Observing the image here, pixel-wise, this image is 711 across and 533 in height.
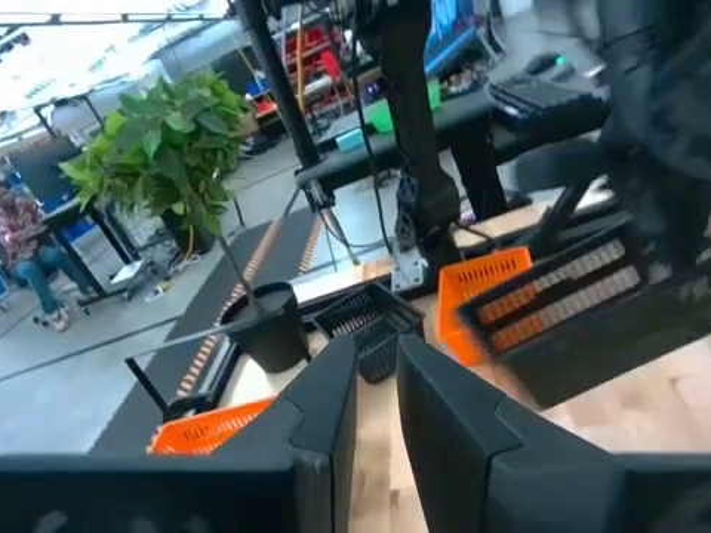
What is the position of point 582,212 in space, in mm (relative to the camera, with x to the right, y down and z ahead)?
(316, -75, 682)

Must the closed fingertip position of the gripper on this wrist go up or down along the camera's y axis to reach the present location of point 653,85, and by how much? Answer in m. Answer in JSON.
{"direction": "up", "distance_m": 0.129}

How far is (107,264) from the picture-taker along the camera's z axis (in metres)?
4.507

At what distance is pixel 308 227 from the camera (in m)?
3.665

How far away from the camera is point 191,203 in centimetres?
59.2

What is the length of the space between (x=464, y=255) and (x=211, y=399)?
17.02 inches

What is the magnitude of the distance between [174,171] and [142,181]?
48 millimetres

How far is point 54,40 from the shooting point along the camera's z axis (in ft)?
14.224

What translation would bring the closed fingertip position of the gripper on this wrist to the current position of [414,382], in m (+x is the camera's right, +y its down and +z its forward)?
(0.006, 0.001, -0.021)

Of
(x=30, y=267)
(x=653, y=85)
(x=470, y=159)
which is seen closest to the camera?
(x=653, y=85)

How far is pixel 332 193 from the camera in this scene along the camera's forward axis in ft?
3.836

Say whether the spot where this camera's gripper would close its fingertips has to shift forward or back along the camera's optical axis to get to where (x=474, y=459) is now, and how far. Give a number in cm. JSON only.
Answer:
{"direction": "back", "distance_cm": 4.7}

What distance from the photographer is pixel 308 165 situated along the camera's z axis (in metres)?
1.106

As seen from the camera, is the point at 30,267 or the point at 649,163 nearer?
the point at 649,163

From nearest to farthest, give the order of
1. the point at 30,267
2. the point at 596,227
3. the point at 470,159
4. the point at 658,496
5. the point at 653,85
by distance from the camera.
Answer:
the point at 658,496 < the point at 653,85 < the point at 596,227 < the point at 470,159 < the point at 30,267

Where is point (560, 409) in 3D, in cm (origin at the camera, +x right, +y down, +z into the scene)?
(19.1, 13.4, 45.4)

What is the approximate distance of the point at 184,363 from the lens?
276.0 centimetres

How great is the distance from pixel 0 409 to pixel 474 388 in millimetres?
4142

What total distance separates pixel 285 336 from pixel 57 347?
401.5cm

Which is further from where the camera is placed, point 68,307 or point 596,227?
point 68,307

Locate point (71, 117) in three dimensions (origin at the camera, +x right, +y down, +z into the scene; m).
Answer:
(-2.791, -1.463, 4.565)

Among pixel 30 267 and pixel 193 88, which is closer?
pixel 193 88

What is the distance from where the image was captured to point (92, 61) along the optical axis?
448.4 centimetres

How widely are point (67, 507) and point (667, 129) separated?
34.8cm

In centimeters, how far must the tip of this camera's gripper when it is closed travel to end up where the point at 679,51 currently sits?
29.9

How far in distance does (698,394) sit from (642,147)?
0.238m

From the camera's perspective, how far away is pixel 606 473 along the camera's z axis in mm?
38
